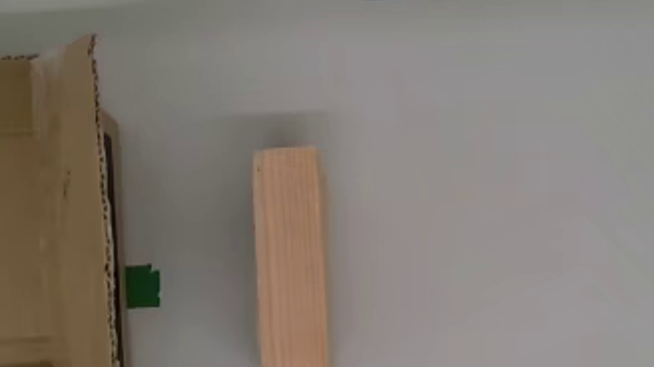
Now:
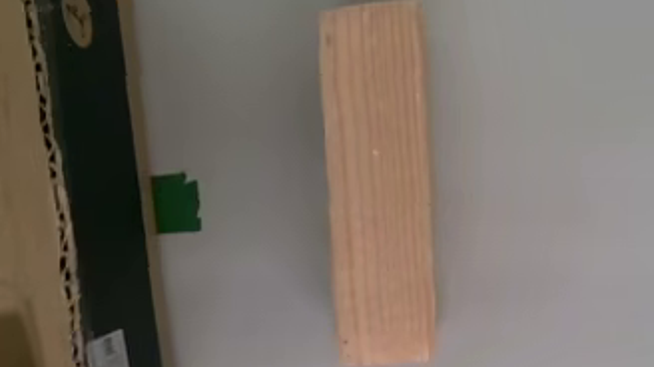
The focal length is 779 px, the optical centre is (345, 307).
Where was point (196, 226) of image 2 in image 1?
[156, 303]
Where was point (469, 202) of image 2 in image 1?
[354, 286]
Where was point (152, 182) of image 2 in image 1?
[126, 271]
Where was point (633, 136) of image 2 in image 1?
[462, 243]
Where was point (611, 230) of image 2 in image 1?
[450, 306]
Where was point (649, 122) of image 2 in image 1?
[472, 234]
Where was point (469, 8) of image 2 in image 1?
[352, 158]
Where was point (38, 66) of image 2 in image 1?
[100, 162]
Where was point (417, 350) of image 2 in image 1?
out of view
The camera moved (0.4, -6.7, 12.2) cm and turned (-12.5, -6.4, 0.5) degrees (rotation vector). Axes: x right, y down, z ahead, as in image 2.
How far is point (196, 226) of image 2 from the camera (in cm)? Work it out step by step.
Match in image 1: (156, 303)
Lens distortion: small
Corrected for the turn = (156, 303) rotated by (12.5, 6.4, -0.5) degrees = (242, 133)
Shift in y = 133 - 226 = -93 px
Pixels from centre = 133 - 307 = -174 px
Depth = (focal length × move down - pixels from centre × move ahead) / shift = (779 × (-6.7) - (-174) × 12.2) / (-93) = (-5219.3 - (-2122.8)) / (-93) = -3096.5 / (-93) = 33.3 cm
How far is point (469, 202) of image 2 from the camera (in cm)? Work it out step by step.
Match in image 1: (354, 286)
Lens distortion: small
Corrected for the turn = (354, 286) rotated by (12.5, 6.4, -0.5) degrees = (443, 111)
Shift in y = 111 - 202 = -91 px
Pixels from centre = 111 - 307 = -196 px
Depth = (focal length × move down - pixels from centre × move ahead) / shift = (779 × (-6.7) - (-196) × 12.2) / (-91) = (-5219.3 - (-2391.2)) / (-91) = -2828.1 / (-91) = 31.1 cm
